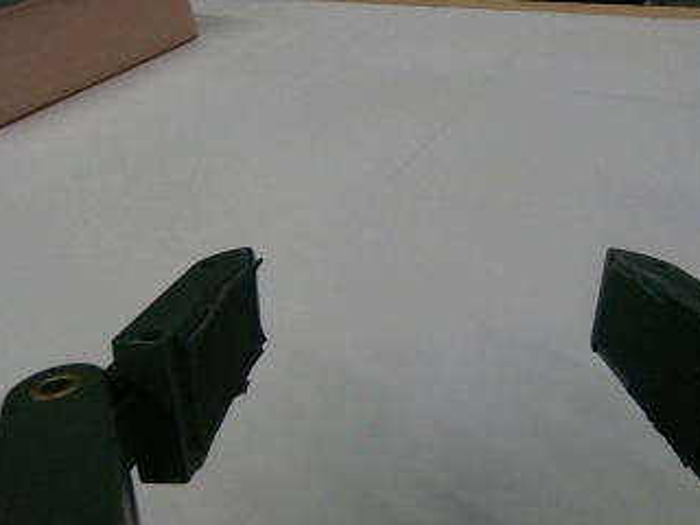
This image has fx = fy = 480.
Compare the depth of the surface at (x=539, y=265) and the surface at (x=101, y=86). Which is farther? Out of the surface at (x=539, y=265) and the surface at (x=101, y=86), the one further from the camera is the surface at (x=101, y=86).
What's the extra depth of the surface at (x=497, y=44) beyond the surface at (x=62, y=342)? The range offset of the surface at (x=497, y=44) beyond the surface at (x=62, y=342) is 16.7 cm.
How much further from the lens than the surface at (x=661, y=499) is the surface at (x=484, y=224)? The depth offset of the surface at (x=484, y=224) relative to the surface at (x=661, y=499) is 9.4 cm.
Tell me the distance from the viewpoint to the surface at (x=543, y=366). The surface at (x=543, y=366) appears at a camera distance of 15.4 cm.
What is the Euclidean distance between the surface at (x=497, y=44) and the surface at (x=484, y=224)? distance from the surface at (x=497, y=44) to the surface at (x=484, y=224) is roughly 23.0 cm
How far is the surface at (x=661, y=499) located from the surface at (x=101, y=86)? The Euclidean distance from the surface at (x=661, y=499) to the surface at (x=101, y=86) measures 48.0 cm.
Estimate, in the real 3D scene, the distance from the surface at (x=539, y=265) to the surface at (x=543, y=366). The actual distance between the surface at (x=539, y=265) and the surface at (x=543, y=366) is close to 4.9 cm.
